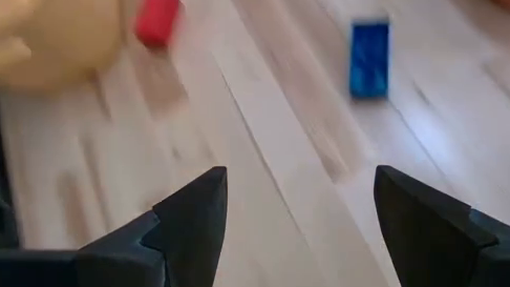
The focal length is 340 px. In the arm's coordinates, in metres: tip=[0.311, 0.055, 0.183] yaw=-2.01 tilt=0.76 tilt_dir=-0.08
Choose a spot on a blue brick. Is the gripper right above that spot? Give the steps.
Blue brick: at (368, 74)
Where the gripper would land: (352, 219)
Error right in the image ≈ 0.026 m
Error up in the image ≈ 0.117 m
Image right, in the arm's axes = (cos(yaw), sin(yaw)) = (cos(-2.01), sin(-2.01)) = (-0.425, -0.905)
Image up, in the arm's axes = (-sin(yaw), cos(yaw)) = (0.905, -0.425)
Move = error right * image right + error up * image up = 0.026 * (-0.425, -0.905) + 0.117 * (0.905, -0.425) = (0.095, -0.073) m
Target = tip + move = (0.311, 0.055) + (0.095, -0.073) = (0.406, -0.018) m
Length of the move = sqrt(0.095^2 + (-0.073)^2) = 0.120 m
Lined up (within 0.02 m)? 0.120 >= 0.02, so no
